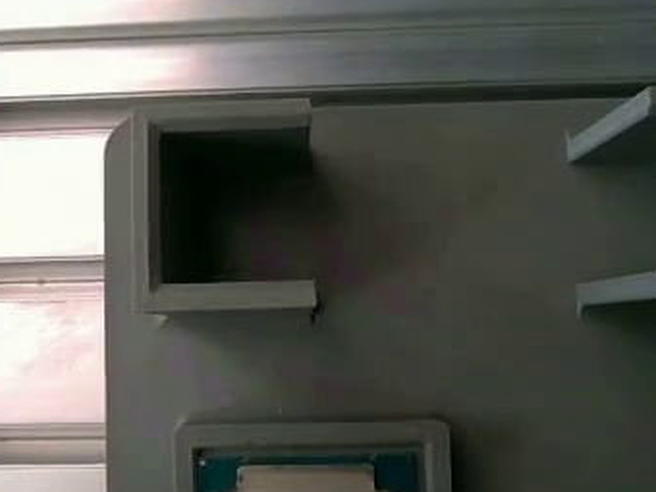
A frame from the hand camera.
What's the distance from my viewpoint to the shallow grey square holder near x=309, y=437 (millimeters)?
161 mm
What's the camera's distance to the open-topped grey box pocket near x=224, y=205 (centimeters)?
17.6 cm
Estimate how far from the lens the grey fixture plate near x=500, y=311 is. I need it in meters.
0.178 m
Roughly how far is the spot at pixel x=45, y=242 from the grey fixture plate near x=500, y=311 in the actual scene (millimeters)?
108 mm
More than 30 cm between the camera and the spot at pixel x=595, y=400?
no
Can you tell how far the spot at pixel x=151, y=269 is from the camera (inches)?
5.3 in
